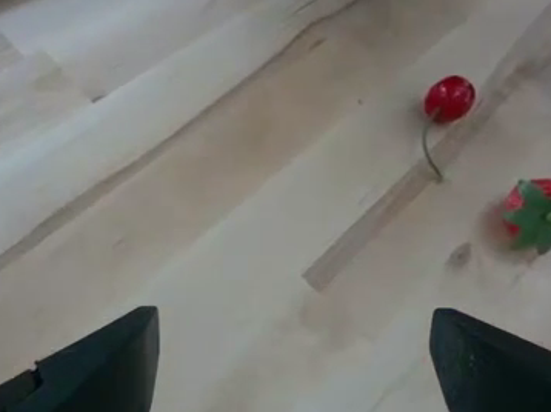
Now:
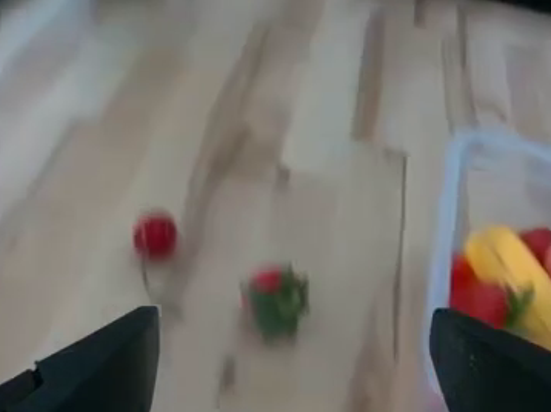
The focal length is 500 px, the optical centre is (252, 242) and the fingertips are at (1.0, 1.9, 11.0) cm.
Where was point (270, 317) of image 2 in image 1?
[530, 225]
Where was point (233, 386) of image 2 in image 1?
[462, 269]
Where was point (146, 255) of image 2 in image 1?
[434, 115]
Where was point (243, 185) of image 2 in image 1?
[544, 98]
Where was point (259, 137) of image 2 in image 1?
out of view
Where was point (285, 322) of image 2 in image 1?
[540, 237]
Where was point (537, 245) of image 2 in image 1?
out of view
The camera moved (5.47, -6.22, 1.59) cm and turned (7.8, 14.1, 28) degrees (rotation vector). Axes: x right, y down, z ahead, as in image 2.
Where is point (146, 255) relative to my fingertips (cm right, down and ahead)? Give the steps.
In image 1: (434, 115)
Lens distortion: small
Corrected for the turn = (434, 115) rotated by (-7.8, -14.1, -28) degrees = (247, 150)
Disparity in y = 150 - 255 = -105 px
Pixels from centre = 150 - 242 = -92 px
Depth = (focal length · move down - pixels from centre · move ahead) / disparity = (500 · (-6.22) - (-92) · 1.59) / (-105) = (-3110 - (-146.28)) / (-105) = -2963.72 / (-105) = 28.2 cm
Right of the camera = (x - centre x) · depth / focal length = (146 - 252) · 28.2 / 500 = -6.0 cm
Down from the camera = (y - centre y) · depth / focal length = (255 - 242) · 28.2 / 500 = 0.7 cm
Offset = (right, down, depth) - fingertips = (-6.0, 0.7, 28.2) - (1.0, 1.9, 11.0) = (-7.0, -1.2, 17.2) cm
Between the fingers? no
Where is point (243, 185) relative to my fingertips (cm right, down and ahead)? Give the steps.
In image 1: (544, 98)
Lens distortion: small
Corrected for the turn = (544, 98) rotated by (-7.8, -14.1, -28) degrees = (322, 99)
Disparity in y = 99 - 185 = -86 px
Pixels from centre = 99 - 242 = -143 px
Depth = (focal length · move down - pixels from centre · move ahead) / disparity = (500 · (-6.22) - (-143) · 1.59) / (-86) = (-3110 - (-227.37)) / (-86) = -2882.63 / (-86) = 33.5 cm
Right of the camera = (x - centre x) · depth / focal length = (243 - 252) · 33.5 / 500 = -0.6 cm
Down from the camera = (y - centre y) · depth / focal length = (185 - 242) · 33.5 / 500 = -3.8 cm
Offset = (right, down, depth) - fingertips = (-0.6, -3.8, 33.5) - (1.0, 1.9, 11.0) = (-1.6, -5.7, 22.5) cm
Between the fingers? no
